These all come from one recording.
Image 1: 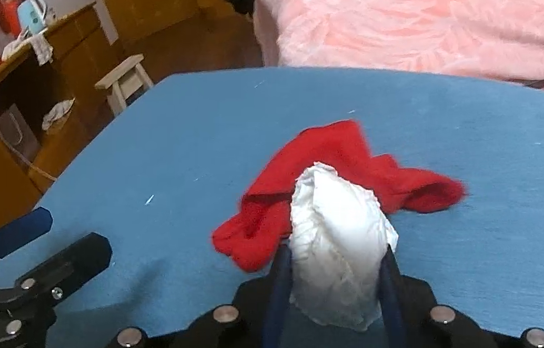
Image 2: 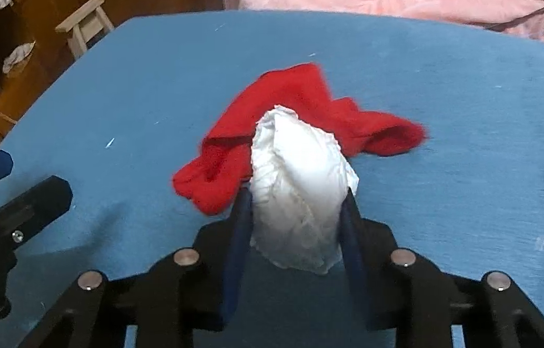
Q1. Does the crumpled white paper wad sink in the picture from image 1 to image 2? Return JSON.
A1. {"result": "no"}

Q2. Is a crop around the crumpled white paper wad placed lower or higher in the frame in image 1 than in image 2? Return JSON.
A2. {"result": "lower"}

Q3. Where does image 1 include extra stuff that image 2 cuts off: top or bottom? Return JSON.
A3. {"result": "top"}

